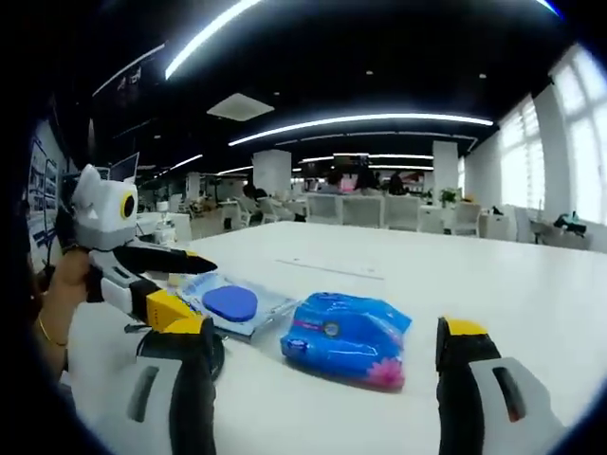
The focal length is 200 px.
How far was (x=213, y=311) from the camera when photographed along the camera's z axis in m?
0.270

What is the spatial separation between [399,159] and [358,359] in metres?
5.904

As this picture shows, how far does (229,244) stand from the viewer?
70.1 centimetres

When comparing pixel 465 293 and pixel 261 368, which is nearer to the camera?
pixel 261 368

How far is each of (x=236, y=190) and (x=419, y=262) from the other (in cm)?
566.0

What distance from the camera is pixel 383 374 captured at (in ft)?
0.476

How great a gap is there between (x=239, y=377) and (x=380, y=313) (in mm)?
169

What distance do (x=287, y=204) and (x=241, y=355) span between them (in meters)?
3.426

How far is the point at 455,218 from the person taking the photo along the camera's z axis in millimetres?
2407

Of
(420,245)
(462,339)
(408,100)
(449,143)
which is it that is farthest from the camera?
(449,143)

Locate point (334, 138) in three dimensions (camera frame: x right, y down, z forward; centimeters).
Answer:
(43.9, -261.7, 525.9)

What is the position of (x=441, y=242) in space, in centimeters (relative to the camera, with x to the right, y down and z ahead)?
(51.4, 4.7, 73.0)

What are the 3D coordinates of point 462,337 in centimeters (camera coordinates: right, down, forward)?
(6.7, 5.0, 6.6)

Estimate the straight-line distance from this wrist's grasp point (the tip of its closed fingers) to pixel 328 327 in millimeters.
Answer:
86

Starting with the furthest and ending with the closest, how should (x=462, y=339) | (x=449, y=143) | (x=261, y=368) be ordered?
(x=449, y=143)
(x=261, y=368)
(x=462, y=339)

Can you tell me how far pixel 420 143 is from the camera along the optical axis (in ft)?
15.910

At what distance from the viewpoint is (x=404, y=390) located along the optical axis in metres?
0.144

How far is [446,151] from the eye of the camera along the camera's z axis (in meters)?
4.540

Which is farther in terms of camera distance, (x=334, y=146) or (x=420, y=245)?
(x=334, y=146)

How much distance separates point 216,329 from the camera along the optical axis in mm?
231

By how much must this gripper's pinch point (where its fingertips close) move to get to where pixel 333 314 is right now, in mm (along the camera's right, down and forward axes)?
(5, 35, 77)

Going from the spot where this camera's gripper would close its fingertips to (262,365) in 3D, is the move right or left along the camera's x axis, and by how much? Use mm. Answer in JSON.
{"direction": "left", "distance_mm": 76}

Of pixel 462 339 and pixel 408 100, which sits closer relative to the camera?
pixel 462 339

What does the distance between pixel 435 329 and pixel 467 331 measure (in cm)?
21.6

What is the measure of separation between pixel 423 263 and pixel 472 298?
219mm

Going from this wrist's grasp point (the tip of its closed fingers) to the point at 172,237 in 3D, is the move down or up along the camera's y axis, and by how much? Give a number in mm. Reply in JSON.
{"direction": "up", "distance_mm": 40}

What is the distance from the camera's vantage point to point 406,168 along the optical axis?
5.156 m
